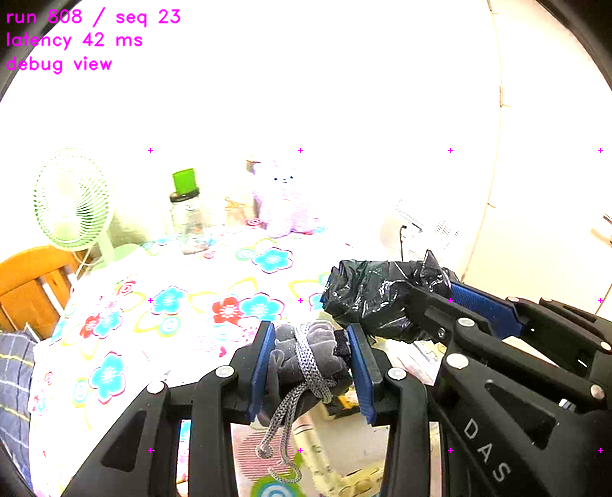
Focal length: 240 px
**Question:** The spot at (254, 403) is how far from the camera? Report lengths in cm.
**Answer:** Close to 6.8 cm.

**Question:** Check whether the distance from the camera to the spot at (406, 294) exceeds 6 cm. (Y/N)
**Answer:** Y

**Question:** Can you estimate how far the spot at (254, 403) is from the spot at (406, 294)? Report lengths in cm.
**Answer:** Approximately 9.2 cm.

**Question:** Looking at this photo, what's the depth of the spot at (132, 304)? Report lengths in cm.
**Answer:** 35.2 cm or so.

